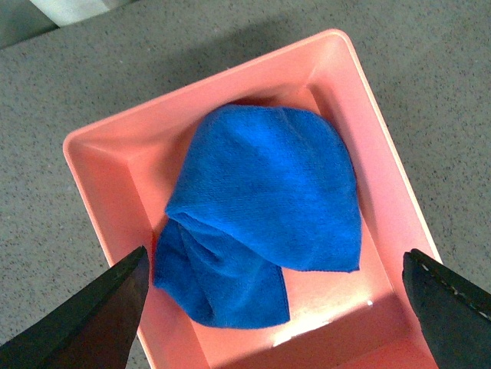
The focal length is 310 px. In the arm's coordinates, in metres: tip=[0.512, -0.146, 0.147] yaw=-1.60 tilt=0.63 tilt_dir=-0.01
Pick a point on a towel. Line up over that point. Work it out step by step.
Towel: pixel (265, 219)
Going straight down, the gripper lands at: (256, 233)
Offset right in the image: about 0.009 m
Offset up in the image: about 0.012 m
Image right, in the arm's axes = (cos(yaw), sin(yaw)) = (cos(-1.60), sin(-1.60)) = (-0.029, -1.000)
Image up, in the arm's axes = (-sin(yaw), cos(yaw)) = (1.000, -0.029)
Move = offset right * image right + offset up * image up = 0.009 * (-0.029, -1.000) + 0.012 * (1.000, -0.029) = (0.012, -0.009) m
Target = tip + move = (0.512, -0.146) + (0.012, -0.009) = (0.524, -0.155) m
Distance to move = sqrt(0.012^2 + (-0.009)^2) = 0.015 m
Lined up to begin with (within 0.02 m)? 0.015 < 0.02, so yes
